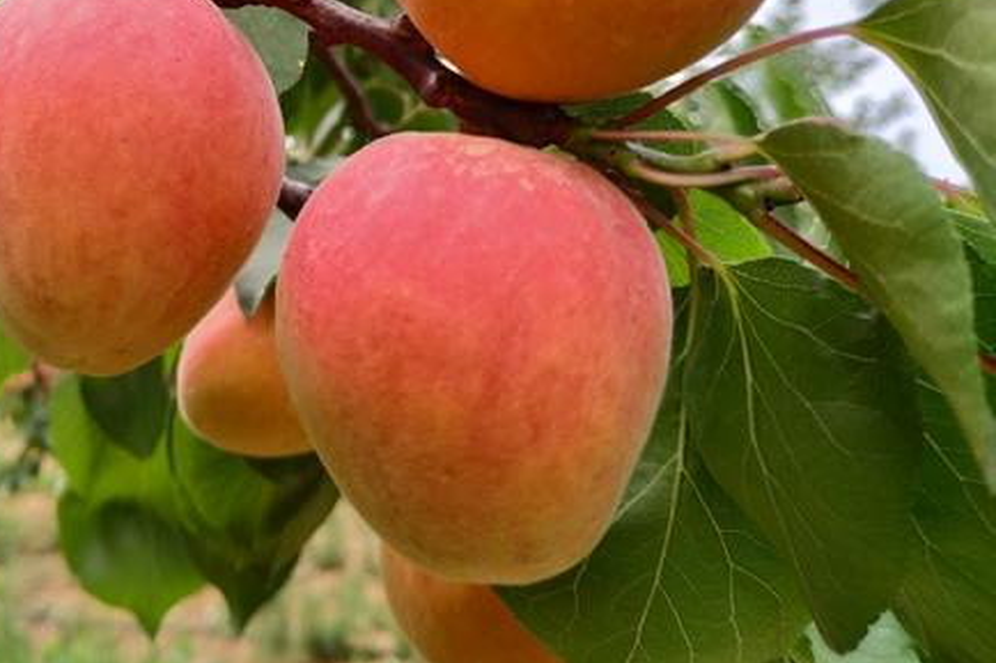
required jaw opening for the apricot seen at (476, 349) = 4.6 centimeters
